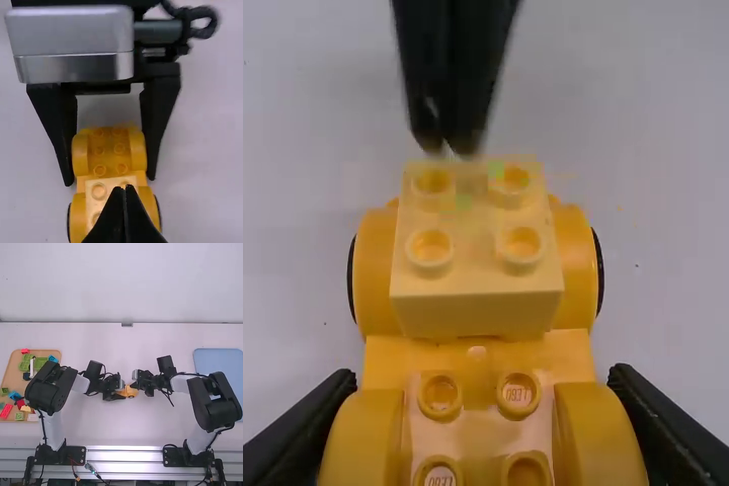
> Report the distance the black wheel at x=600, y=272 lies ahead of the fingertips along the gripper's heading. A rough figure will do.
Around 14 mm forward.
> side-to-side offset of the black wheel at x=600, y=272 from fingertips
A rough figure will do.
Around 29 mm right.
